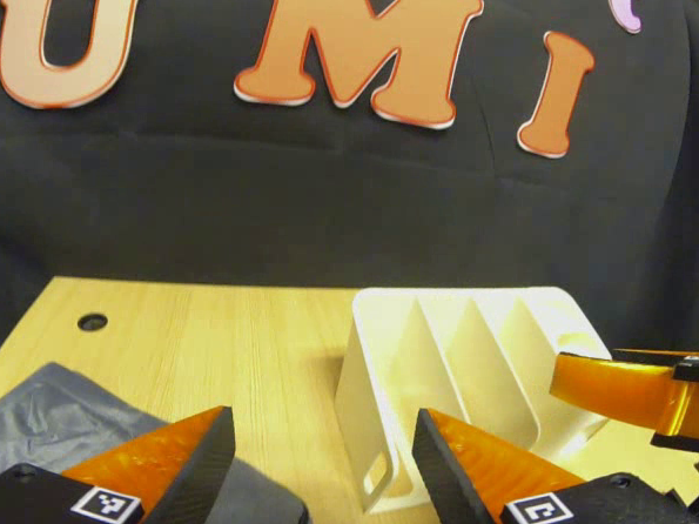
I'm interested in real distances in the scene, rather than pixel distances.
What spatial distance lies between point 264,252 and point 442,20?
0.589m

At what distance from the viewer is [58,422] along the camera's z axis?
0.315 meters

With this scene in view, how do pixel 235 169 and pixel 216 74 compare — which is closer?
pixel 216 74

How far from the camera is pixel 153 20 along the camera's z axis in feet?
1.333

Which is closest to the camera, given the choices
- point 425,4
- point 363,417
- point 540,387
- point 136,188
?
point 363,417

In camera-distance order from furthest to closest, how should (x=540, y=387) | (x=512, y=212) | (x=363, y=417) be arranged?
(x=512, y=212) > (x=540, y=387) > (x=363, y=417)

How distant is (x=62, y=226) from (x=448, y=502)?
0.777m

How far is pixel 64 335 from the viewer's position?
19.55 inches

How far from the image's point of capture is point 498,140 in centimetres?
67.4

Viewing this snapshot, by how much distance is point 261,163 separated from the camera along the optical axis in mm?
606

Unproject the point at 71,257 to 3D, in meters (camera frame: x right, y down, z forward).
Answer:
(-0.568, -0.010, 0.619)

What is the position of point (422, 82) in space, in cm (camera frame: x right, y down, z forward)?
(12.9, -34.7, 57.0)

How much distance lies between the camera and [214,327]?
2.009 feet

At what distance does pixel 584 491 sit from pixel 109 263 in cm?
80.2

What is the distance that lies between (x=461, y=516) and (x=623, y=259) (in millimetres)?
1262

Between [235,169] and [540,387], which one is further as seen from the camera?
[235,169]

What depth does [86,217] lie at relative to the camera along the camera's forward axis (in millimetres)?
580

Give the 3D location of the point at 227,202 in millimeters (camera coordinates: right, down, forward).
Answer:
(-215, -120, 634)

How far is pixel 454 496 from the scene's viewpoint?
0.087 metres

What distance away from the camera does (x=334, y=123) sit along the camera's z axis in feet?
1.935

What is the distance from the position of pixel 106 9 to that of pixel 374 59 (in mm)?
455

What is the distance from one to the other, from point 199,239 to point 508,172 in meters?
0.641

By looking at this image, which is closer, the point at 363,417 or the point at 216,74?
the point at 363,417
